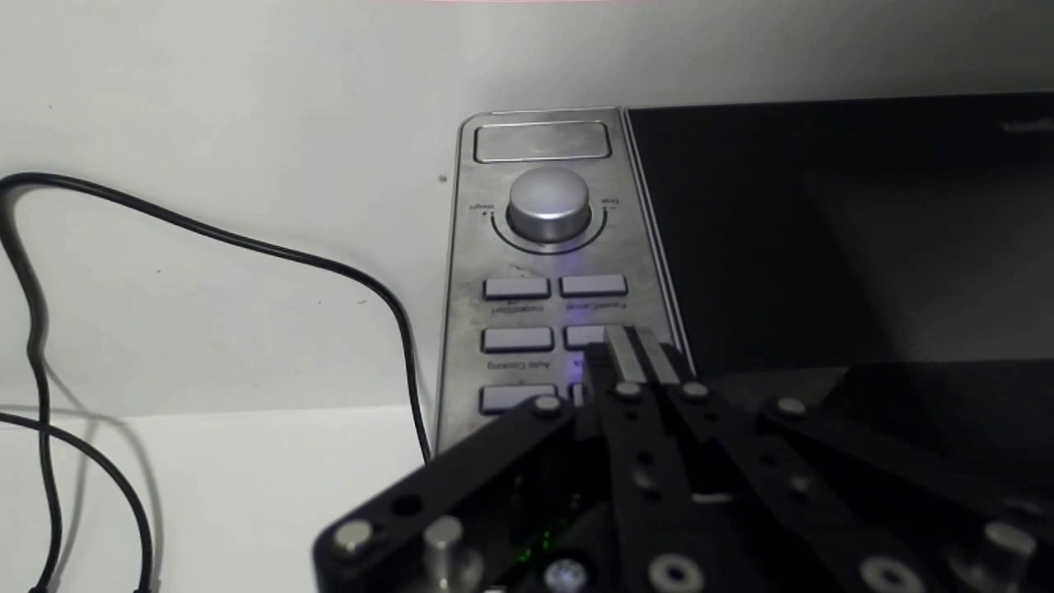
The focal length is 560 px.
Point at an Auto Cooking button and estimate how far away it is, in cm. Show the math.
Pixel: (517, 340)
Edge pixels: (481, 341), (552, 339)
Apparent span = √((552 − 481)² + (341 − 339)²) = 71 px
Physical span ≈ 2.3 cm
Depth = focal length × physical span ÷ apparent span = 560 × 2.3 ÷ 71 = 18.1 cm
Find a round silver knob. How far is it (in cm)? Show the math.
Pixel: (550, 202)
Edge pixels: (508, 204), (589, 204)
Apparent span = 589 − 508 = 81 px
Physical span ≈ 3.0 cm
Depth = focal length × physical span ÷ apparent span = 560 × 3.0 ÷ 81 = 20.7 cm
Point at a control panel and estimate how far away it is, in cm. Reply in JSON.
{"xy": [469, 271], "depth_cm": 20.3}
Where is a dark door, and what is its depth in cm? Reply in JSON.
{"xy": [823, 239], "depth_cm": 21.1}
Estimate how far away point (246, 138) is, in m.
0.293
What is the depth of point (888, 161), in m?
0.238
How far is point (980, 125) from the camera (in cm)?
25.2
